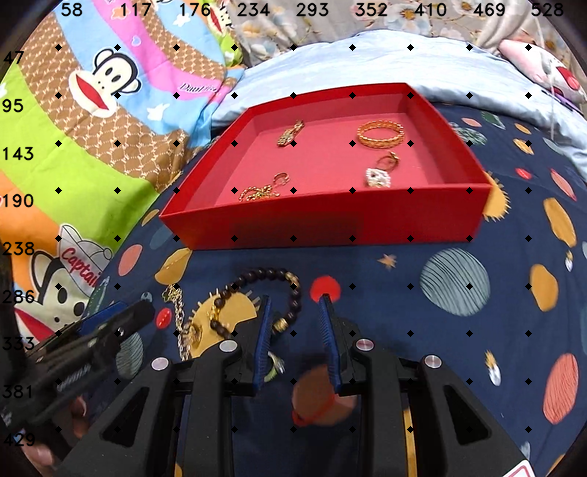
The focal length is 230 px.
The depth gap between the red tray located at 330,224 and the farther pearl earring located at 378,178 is 1.4 inches.
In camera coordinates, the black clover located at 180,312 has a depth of 6.6 inches.
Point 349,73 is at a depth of 13.7 inches.
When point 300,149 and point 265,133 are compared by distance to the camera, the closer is point 300,149.
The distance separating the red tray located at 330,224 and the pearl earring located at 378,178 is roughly 2.9 inches.
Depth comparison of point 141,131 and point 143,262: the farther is point 141,131.
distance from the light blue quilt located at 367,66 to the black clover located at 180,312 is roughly 22.1 inches
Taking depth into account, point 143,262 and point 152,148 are 10.5 inches apart.
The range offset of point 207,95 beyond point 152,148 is 2.8 inches.
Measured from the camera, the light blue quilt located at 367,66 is 14.5 inches away.
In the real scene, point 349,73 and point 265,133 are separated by 9.1 inches, point to point.
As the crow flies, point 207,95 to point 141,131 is 7.2 inches.
